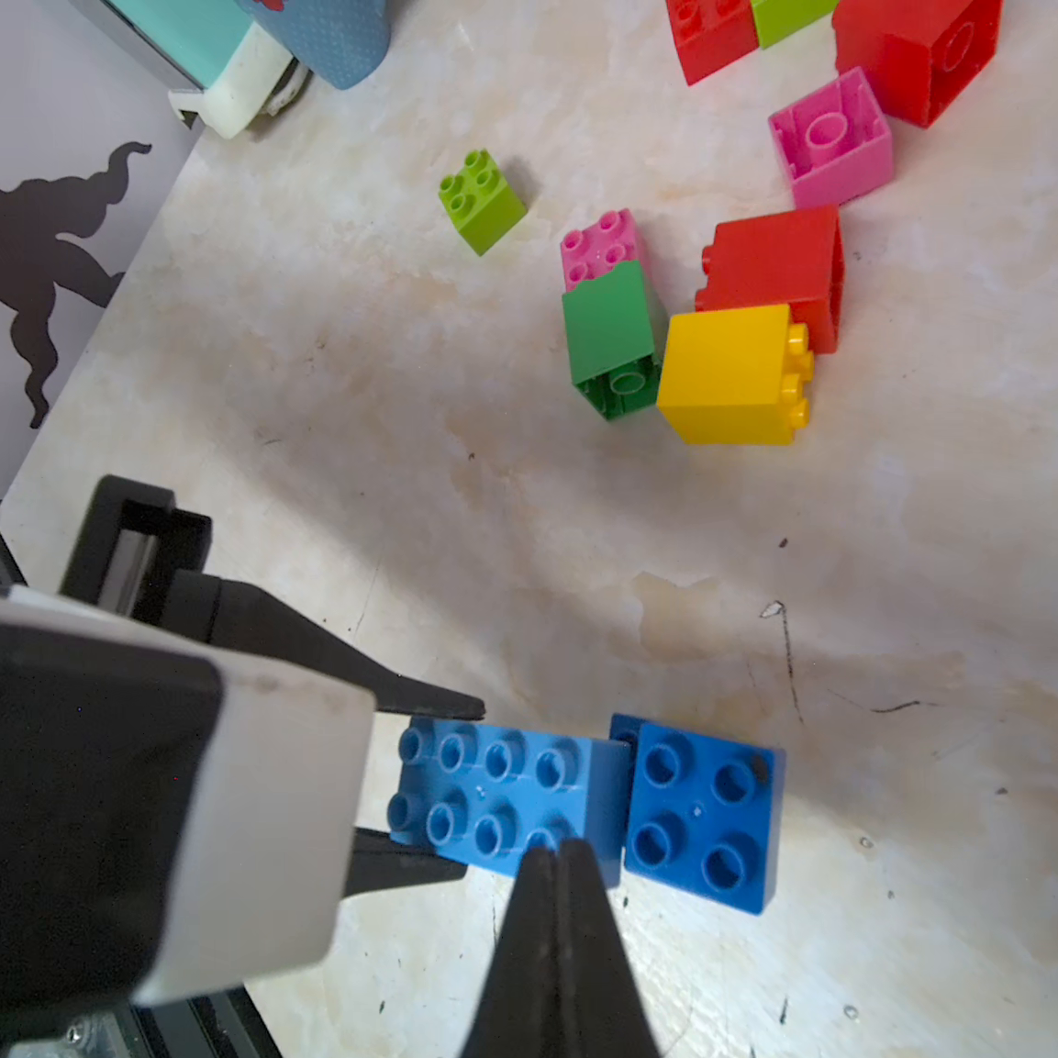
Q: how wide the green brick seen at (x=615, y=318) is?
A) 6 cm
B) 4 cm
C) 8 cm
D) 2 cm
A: B
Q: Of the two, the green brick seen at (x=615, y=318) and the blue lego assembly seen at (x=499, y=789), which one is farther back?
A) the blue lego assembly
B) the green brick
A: B
